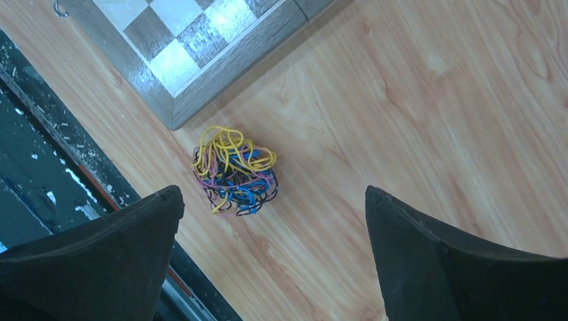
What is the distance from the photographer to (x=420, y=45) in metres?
0.248

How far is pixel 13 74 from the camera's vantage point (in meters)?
0.285

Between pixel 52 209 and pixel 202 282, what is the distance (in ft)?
0.554

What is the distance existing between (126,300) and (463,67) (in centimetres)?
28.1

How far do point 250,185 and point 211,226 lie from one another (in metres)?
0.082

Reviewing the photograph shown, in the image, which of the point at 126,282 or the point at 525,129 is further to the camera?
the point at 525,129

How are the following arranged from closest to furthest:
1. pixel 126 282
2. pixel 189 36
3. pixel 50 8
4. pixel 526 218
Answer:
pixel 126 282, pixel 189 36, pixel 50 8, pixel 526 218

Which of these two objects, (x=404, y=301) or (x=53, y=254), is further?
(x=404, y=301)

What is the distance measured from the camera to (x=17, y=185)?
0.972 ft

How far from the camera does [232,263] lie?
0.311 metres

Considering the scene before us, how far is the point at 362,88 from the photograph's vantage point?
0.259m

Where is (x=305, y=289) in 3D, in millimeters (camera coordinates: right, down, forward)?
(22, 134, 314)

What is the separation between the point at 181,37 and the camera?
0.764ft

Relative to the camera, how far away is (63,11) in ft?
0.841

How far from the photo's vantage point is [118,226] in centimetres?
9.3

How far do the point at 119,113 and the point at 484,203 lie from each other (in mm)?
349

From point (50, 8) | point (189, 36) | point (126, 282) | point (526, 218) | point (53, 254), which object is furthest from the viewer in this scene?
point (526, 218)

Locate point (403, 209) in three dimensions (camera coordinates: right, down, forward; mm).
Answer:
(43, 17, 107)

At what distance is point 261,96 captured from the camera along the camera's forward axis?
266 millimetres

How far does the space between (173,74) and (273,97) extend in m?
0.085

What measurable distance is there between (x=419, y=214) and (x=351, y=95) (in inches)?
6.90

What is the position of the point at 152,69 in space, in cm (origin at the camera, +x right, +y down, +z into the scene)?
(-10.6, -7.3, 24.1)

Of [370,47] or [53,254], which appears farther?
[370,47]
